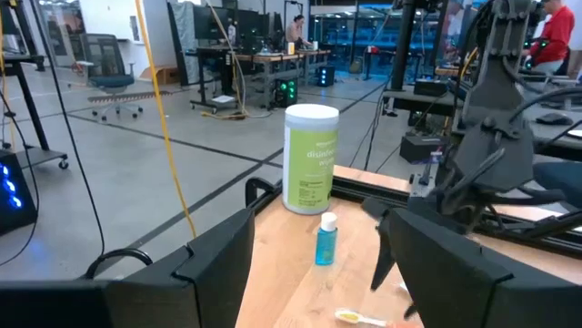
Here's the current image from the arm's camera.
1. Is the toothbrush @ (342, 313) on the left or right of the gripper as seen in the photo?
right
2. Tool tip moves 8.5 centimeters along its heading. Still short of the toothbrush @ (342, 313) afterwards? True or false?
true
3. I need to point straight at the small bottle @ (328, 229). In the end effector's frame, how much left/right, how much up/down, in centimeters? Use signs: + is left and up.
-4.3, -19.0
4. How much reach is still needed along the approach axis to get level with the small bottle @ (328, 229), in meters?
0.298
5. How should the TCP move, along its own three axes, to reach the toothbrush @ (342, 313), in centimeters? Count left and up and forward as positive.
-5.6, -26.9, 21.1
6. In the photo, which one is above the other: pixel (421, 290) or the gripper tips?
the gripper tips
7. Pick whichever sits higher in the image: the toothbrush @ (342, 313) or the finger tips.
the finger tips
